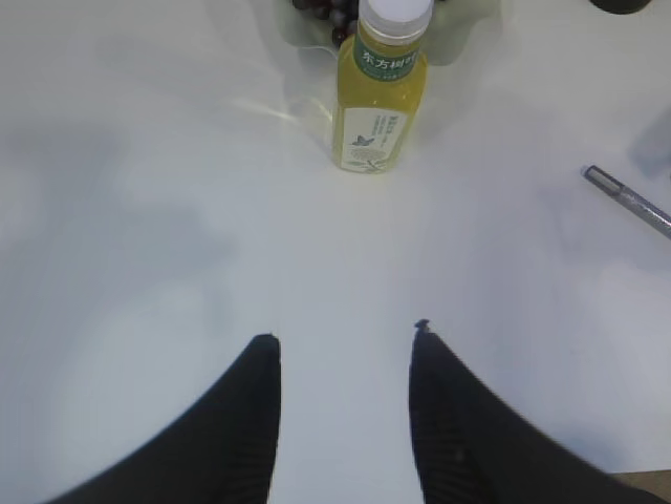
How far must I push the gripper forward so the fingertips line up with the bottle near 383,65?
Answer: 23.2 cm
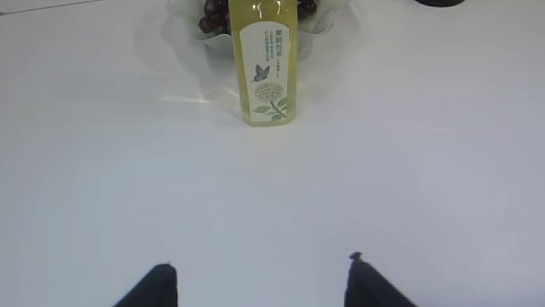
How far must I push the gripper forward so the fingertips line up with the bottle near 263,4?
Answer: 30.7 cm
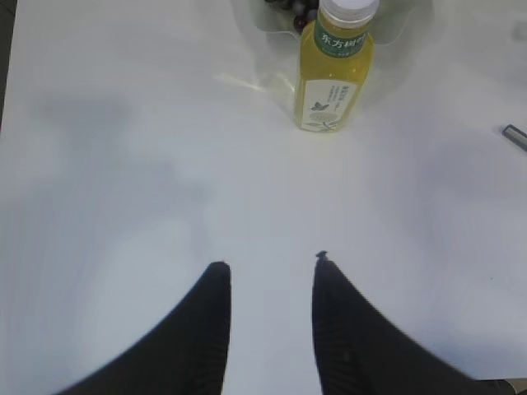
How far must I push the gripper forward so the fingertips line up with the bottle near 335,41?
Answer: 22.2 cm
